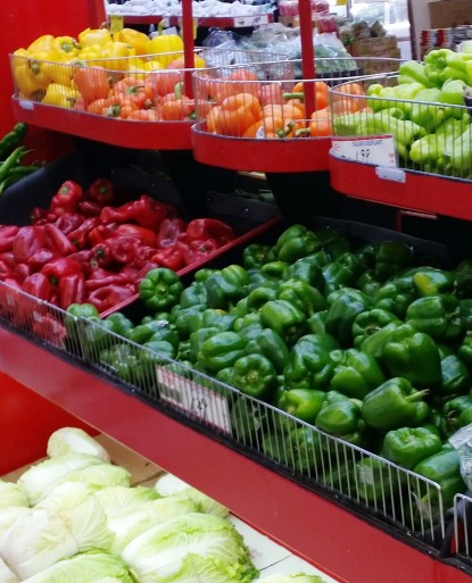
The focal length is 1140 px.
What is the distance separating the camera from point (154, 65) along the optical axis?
4190 mm

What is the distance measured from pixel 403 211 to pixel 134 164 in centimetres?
167

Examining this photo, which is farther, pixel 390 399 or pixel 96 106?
pixel 96 106

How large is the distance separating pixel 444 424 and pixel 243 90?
1.37 meters

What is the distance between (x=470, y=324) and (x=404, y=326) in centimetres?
18

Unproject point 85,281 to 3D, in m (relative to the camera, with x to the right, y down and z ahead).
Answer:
(-0.48, -0.03, 3.72)

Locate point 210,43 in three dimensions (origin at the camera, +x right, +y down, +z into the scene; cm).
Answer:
(-16, -167, 784)

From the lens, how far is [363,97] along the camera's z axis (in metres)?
2.58

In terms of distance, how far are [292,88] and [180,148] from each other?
0.43 meters

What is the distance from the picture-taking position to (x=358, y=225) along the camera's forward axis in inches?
130

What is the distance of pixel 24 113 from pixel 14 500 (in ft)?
5.23

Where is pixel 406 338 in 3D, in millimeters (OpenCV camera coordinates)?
(346, 94, 2299)

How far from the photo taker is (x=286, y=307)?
2685mm

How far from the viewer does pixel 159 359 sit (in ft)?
9.04

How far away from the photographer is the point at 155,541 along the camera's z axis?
10.7ft

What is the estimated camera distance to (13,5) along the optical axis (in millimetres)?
4999

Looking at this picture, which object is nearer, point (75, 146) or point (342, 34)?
point (75, 146)

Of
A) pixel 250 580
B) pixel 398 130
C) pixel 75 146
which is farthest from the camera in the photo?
pixel 75 146

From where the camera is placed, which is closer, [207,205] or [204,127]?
[204,127]

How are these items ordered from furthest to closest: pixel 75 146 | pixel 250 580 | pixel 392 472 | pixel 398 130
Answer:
pixel 75 146 > pixel 250 580 > pixel 398 130 > pixel 392 472

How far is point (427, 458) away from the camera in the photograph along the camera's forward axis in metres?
2.02

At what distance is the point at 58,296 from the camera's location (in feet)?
12.3

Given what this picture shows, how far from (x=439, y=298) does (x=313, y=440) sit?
0.48m
